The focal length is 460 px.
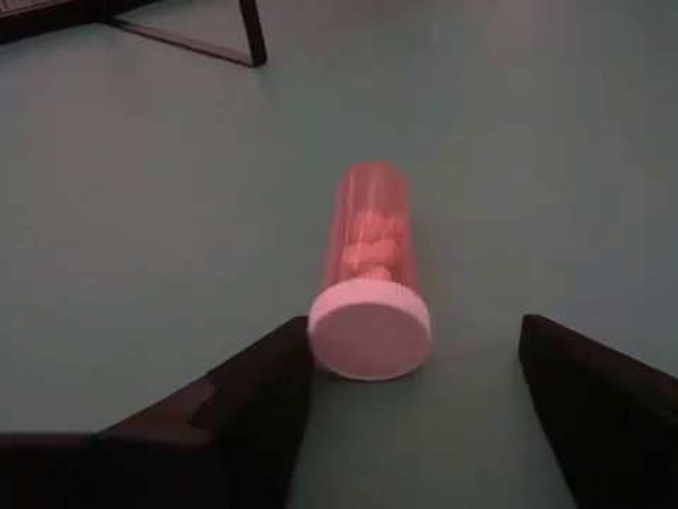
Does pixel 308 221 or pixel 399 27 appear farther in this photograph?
pixel 399 27

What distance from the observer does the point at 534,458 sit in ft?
0.290

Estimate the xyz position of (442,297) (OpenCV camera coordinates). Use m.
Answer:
(0.028, 0.012, 0.122)

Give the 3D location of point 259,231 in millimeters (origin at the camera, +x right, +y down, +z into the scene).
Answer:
(-26, -8, 152)

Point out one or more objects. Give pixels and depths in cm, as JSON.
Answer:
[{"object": "pink bottle", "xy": [372, 276], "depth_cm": 9.8}]

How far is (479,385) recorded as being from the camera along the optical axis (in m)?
0.102

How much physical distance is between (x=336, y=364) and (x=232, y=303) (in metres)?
0.042

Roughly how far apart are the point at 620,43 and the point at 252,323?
9.68 inches

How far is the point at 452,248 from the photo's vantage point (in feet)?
0.445

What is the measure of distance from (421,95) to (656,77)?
110mm

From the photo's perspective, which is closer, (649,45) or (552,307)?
(552,307)

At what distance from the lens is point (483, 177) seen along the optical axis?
160 millimetres

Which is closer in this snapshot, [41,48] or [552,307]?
[552,307]

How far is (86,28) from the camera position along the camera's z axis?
34.8 cm

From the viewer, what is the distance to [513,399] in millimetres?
98

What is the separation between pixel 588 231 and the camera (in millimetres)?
133

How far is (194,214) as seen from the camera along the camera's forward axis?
0.538 feet

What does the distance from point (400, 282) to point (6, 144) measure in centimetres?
20.8
